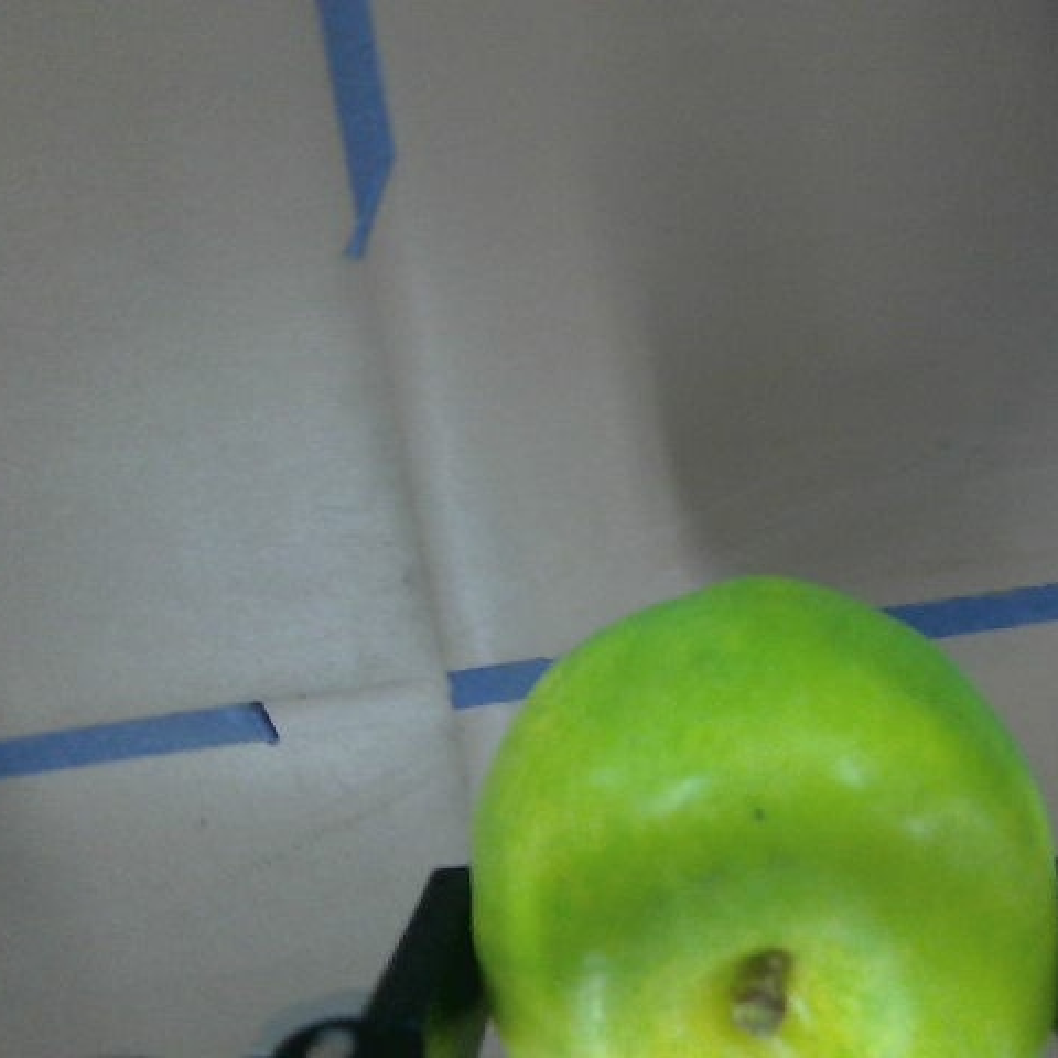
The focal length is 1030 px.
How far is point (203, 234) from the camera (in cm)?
20.7
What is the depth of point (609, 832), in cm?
12.0
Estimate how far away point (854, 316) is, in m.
0.220
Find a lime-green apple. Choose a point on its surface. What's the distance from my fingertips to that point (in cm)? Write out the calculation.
Where the fingertips would meet: at (756, 898), depth: about 16.0 cm
Lime-green apple: at (761, 827), depth: about 12.0 cm
Ahead = object depth - fingertip depth = 12.0 - 16.0 = -4.0 cm
Right of the fingertips: about -0.2 cm
Down from the fingertips: about -2.3 cm
Distance = sqrt(ahead^2 + right^2 + down^2) = sqrt((-4.0)^2 + (-0.2)^2 + (-2.3)^2) = 4.6 cm
